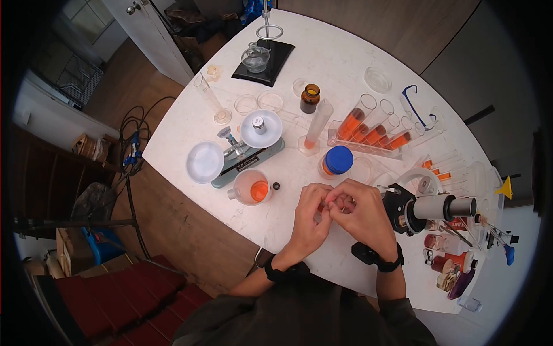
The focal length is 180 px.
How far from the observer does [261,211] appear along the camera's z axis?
0.390 meters

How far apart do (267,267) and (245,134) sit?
0.267m

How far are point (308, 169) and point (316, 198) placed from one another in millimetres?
130

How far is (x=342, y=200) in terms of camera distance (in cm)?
27.9

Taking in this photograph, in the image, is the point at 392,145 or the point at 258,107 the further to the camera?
the point at 258,107

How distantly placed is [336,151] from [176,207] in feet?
4.003

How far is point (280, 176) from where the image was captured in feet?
1.319

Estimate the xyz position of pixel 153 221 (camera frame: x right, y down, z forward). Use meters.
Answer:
(-0.970, 0.387, 1.108)

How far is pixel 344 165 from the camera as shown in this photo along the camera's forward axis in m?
0.302

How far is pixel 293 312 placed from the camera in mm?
233

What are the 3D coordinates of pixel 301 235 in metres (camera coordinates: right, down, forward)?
(0.042, 0.106, 0.283)

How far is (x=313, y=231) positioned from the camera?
27.5 centimetres

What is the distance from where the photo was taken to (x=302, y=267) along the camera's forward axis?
33.6 centimetres

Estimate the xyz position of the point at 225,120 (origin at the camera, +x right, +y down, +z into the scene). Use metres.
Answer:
(-0.131, -0.135, 0.429)

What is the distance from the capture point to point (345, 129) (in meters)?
0.335

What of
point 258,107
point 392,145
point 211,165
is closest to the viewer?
point 211,165

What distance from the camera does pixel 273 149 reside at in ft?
1.277

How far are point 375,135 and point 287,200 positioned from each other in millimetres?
246

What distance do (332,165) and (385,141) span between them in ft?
0.595

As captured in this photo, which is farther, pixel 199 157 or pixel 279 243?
pixel 279 243

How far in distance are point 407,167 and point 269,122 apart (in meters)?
0.397

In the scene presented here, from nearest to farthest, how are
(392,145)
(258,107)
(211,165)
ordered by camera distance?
(211,165) → (392,145) → (258,107)
